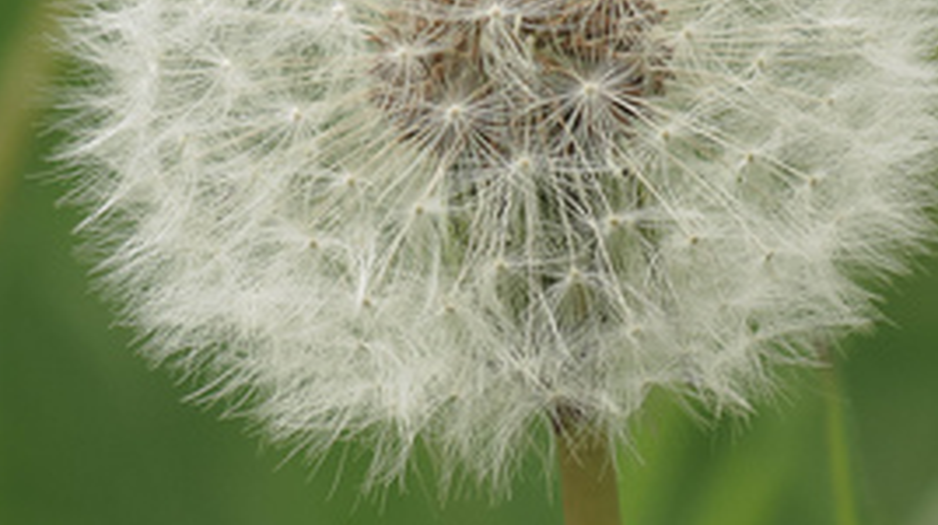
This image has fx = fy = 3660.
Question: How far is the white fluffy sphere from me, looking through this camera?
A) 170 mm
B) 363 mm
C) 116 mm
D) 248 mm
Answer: A

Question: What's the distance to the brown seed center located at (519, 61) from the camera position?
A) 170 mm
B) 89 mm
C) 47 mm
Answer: A

